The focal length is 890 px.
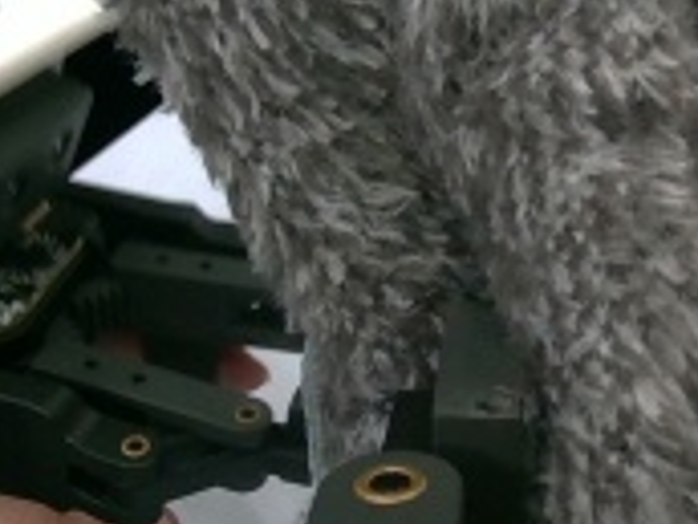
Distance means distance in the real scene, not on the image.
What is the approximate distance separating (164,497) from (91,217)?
0.071 metres

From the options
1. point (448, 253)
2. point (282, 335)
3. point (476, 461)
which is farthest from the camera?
point (282, 335)

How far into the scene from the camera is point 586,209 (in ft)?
0.255

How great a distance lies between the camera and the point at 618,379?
2.89 inches

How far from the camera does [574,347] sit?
7.6cm

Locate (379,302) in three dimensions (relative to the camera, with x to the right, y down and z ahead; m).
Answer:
(0.004, 0.004, 0.095)

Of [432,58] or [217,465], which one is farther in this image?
[217,465]

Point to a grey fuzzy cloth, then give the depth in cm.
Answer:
[521, 111], 8.2 cm

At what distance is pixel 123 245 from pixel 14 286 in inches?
1.32

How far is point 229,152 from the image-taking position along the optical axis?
0.312ft

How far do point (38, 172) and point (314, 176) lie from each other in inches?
4.54

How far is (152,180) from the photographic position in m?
0.458

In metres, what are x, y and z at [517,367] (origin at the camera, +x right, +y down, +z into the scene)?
(0.016, 0.010, 0.080)

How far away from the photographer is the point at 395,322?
3.75 inches

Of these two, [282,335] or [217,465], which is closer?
[217,465]

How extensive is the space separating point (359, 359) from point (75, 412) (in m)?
0.105

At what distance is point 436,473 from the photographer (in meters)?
0.071

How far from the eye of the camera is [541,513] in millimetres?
75
